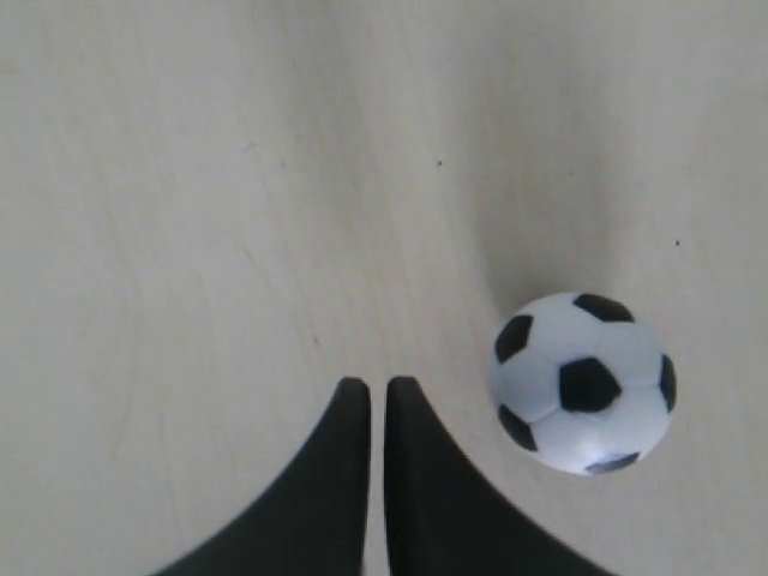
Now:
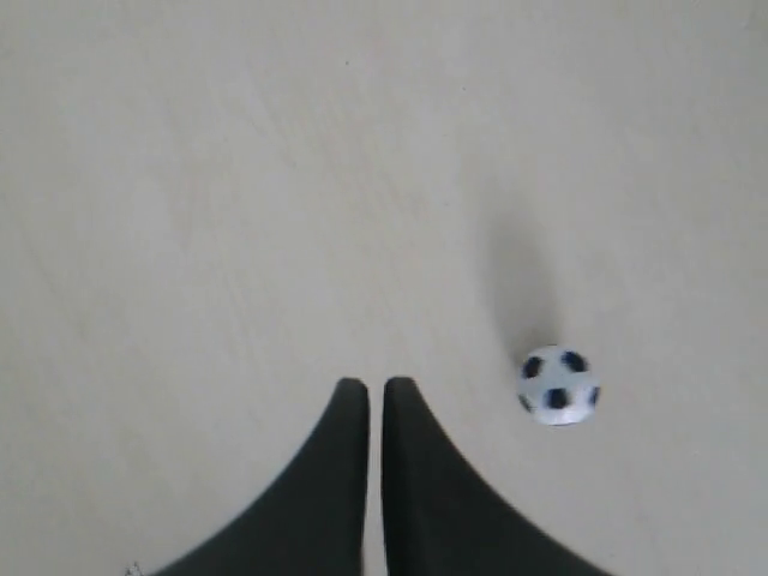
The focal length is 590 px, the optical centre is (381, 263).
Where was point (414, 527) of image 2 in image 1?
on the gripper
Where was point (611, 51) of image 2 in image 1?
out of view
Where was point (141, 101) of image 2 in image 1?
[53, 192]
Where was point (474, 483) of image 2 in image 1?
on the gripper
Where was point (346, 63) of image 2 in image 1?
[440, 159]
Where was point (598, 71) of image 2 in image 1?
out of view
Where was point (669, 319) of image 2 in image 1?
out of view
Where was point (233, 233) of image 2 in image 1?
[191, 446]
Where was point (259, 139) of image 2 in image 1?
[254, 288]
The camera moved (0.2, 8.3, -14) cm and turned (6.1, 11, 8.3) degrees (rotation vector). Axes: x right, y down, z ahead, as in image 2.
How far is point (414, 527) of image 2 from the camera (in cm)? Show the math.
Same point in image 1: it moves with the camera, so can't triangulate
Depth by eye ≈ 6.8 cm
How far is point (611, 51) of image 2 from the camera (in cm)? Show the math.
Same point in image 1: out of view, so can't triangulate
Depth by eye ≈ 28.1 cm
